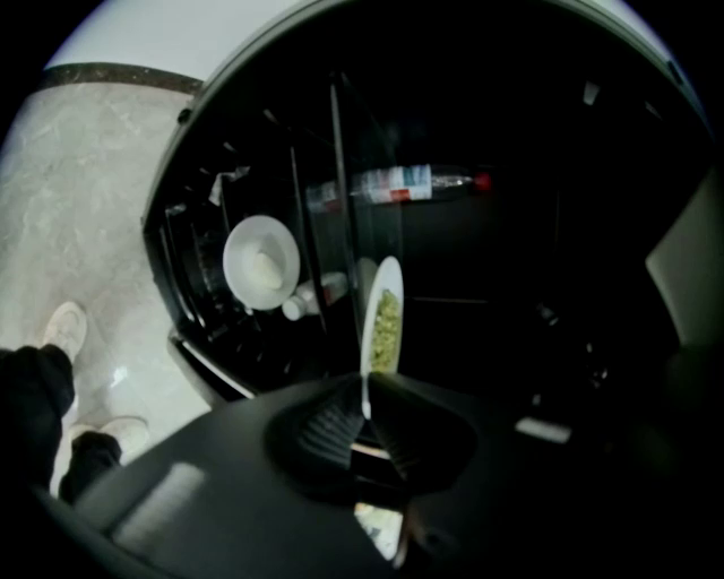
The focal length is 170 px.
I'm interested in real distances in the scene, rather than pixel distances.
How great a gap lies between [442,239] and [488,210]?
0.100m

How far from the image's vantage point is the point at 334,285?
14.65 inches

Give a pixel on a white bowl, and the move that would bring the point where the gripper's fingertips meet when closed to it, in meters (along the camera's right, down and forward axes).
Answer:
(261, 261), offset (-0.163, -0.097, 0.129)

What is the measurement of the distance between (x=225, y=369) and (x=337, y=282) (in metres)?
0.286

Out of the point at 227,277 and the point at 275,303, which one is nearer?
the point at 227,277

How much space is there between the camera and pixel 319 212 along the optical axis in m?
0.334

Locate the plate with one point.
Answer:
(387,321)

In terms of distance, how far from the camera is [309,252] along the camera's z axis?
0.165 meters

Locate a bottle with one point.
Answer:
[402,182]

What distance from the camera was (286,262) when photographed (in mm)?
299

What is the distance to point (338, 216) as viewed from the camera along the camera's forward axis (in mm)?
331

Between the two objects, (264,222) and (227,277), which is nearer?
(227,277)

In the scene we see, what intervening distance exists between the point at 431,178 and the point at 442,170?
28 mm

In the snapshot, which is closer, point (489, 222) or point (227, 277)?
point (227, 277)

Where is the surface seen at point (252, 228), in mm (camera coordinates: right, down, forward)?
(-165, -91, 223)

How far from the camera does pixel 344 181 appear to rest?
0.284 feet

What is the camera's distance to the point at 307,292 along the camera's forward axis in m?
0.313

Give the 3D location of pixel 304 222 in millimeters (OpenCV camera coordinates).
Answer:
(-56, -66, 155)

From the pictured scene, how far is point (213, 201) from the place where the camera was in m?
0.215

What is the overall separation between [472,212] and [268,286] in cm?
37.5
